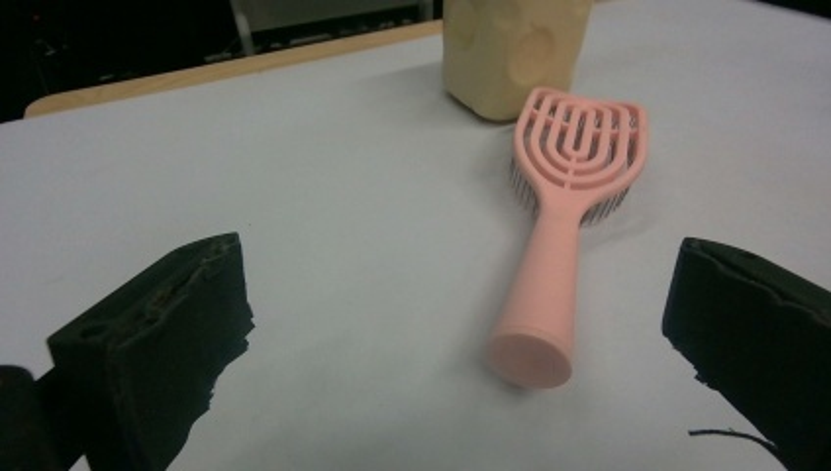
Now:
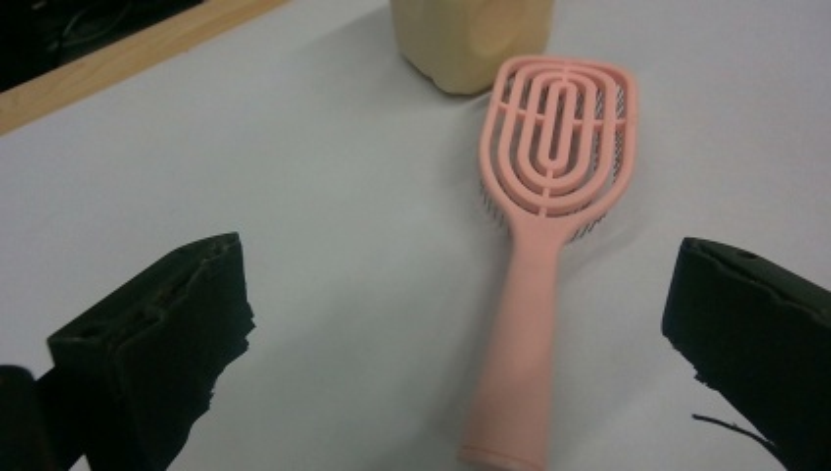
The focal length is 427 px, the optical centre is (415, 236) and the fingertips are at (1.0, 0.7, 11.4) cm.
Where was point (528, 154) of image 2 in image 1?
[555, 145]
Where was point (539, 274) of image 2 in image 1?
[564, 226]
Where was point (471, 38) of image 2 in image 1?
[509, 65]
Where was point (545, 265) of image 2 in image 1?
[569, 222]
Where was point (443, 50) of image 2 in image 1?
[486, 74]
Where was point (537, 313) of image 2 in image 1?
[564, 249]
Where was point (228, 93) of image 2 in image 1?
[289, 103]
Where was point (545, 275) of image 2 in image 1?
[570, 228]
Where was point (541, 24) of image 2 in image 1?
[566, 71]
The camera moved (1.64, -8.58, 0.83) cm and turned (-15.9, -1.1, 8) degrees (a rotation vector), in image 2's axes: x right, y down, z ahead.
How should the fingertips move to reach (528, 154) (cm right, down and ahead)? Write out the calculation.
Match in image 1: (555, 145)
Lens distortion: small
Corrected for the turn = (555, 145) rotated by (15.9, 1.1, -8) degrees = (556, -14)
Parallax in y = -14 - 154 = -168 px
Pixels from centre = -14 - 236 = -250 px
Depth = (focal length * move down - pixels from centre * move ahead) / parallax = (427 * (-8.58) - (-250) * 0.83) / (-168) = (-3663.66 - (-207.5)) / (-168) = -3456.16 / (-168) = 20.6 cm
Right of the camera = (x - centre x) * depth / focal length = (528 - 415) * 20.6 / 427 = 5.5 cm
Down from the camera = (y - centre y) * depth / focal length = (154 - 236) * 20.6 / 427 = -4.0 cm
Offset = (right, down, depth) - fingertips = (5.5, -4.0, 20.6) - (1.0, 0.7, 11.4) = (4.5, -4.7, 9.2) cm
Between the fingers? no
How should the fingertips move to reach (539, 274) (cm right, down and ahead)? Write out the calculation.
Match in image 1: (564, 226)
Lens distortion: small
Corrected for the turn = (564, 226) rotated by (15.9, 1.1, -8) degrees = (570, 80)
Parallax in y = 80 - 274 = -194 px
Pixels from centre = 80 - 236 = -156 px
Depth = (focal length * move down - pixels from centre * move ahead) / parallax = (427 * (-8.58) - (-156) * 0.83) / (-194) = (-3663.66 - (-129.48)) / (-194) = -3534.18 / (-194) = 18.2 cm
Right of the camera = (x - centre x) * depth / focal length = (539 - 415) * 18.2 / 427 = 5.3 cm
Down from the camera = (y - centre y) * depth / focal length = (274 - 236) * 18.2 / 427 = 1.6 cm
Offset = (right, down, depth) - fingertips = (5.3, 1.6, 18.2) - (1.0, 0.7, 11.4) = (4.3, 0.9, 6.8) cm
Between the fingers? no
